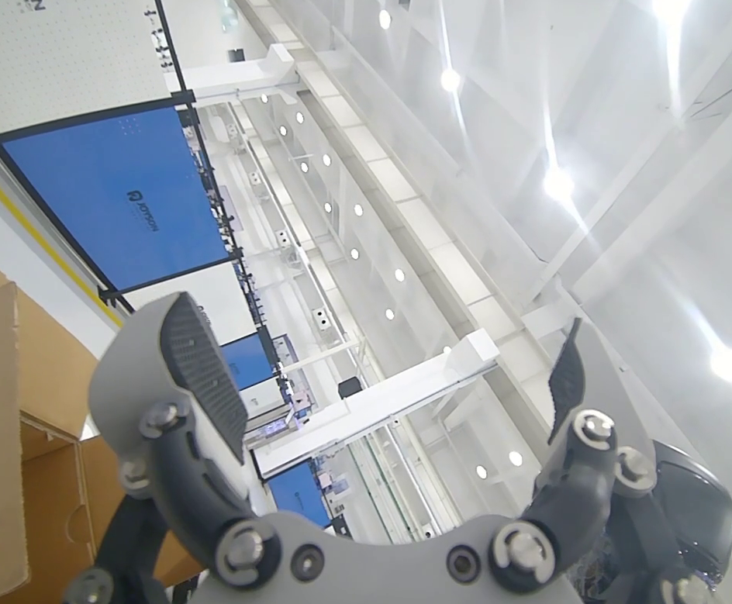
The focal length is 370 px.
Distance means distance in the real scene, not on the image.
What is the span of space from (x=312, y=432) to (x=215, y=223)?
373.7 cm

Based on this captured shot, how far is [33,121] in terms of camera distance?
1.939 m

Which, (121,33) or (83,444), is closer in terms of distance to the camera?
(83,444)

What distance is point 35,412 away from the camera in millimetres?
447

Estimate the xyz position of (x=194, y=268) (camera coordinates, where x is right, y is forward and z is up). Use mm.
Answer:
(-1495, 3277, 291)

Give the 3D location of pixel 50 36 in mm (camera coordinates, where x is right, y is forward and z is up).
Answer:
(-1513, 1709, 1265)

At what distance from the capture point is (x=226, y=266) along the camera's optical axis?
345.4cm

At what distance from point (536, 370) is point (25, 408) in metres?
6.089

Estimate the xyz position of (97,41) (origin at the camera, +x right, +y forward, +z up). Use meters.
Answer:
(-1.349, 1.811, 1.301)

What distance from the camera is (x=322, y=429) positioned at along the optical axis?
5647mm

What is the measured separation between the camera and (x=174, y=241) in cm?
296.4

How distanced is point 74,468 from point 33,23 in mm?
2219

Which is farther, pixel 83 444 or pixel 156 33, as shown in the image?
pixel 156 33

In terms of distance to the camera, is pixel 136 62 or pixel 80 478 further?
pixel 136 62

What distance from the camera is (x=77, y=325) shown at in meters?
2.447

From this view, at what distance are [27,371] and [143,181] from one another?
2.464 metres

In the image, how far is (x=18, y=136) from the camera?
6.410 feet

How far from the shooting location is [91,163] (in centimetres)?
223.5

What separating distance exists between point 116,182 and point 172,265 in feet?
2.854

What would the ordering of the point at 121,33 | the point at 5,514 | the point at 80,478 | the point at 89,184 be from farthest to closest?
the point at 89,184, the point at 121,33, the point at 80,478, the point at 5,514

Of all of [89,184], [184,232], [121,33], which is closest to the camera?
[121,33]

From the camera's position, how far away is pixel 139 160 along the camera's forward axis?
7.762 ft

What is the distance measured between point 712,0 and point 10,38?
15.971 feet
